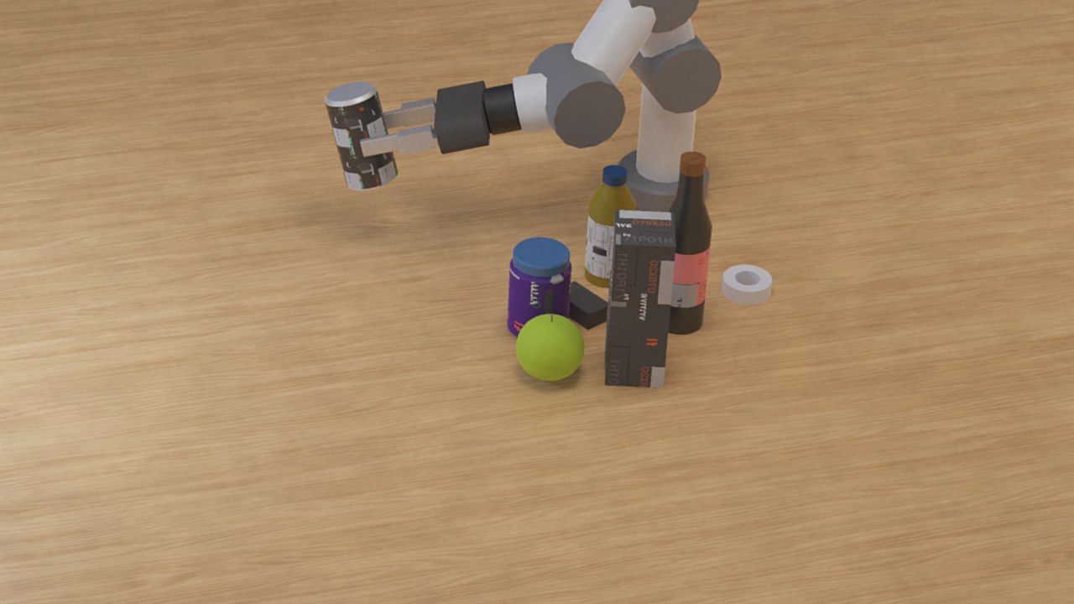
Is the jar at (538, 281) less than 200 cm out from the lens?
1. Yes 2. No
2
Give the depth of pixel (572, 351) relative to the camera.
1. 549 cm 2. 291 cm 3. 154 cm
2
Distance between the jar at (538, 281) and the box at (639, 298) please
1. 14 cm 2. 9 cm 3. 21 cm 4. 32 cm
1
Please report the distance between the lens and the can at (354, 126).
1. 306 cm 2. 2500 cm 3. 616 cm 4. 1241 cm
1
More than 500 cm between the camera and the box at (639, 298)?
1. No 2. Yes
1
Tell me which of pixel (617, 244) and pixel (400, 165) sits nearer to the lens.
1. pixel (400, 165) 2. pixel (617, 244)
2
